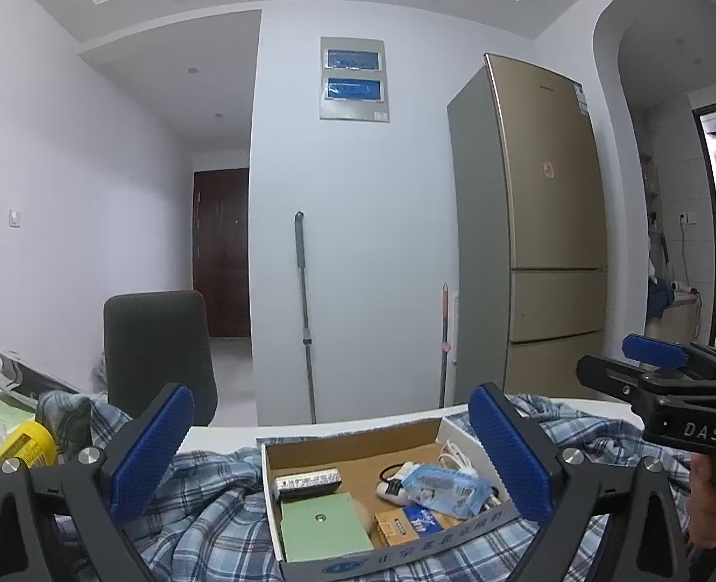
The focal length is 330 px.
Between the point at (190, 206) and the point at (377, 474), the object deeper in the scene is the point at (190, 206).
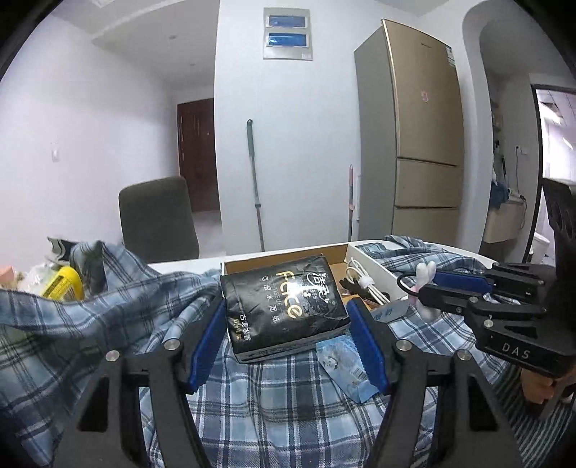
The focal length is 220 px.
Between the point at (314, 426) and the point at (117, 157), the object deeper in the scene is the point at (117, 157).
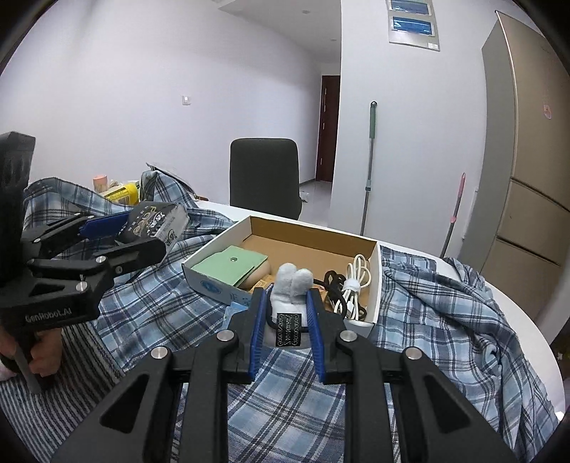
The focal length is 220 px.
Between the point at (412, 307) and the point at (327, 86), the object deeper in the scene is the point at (327, 86).
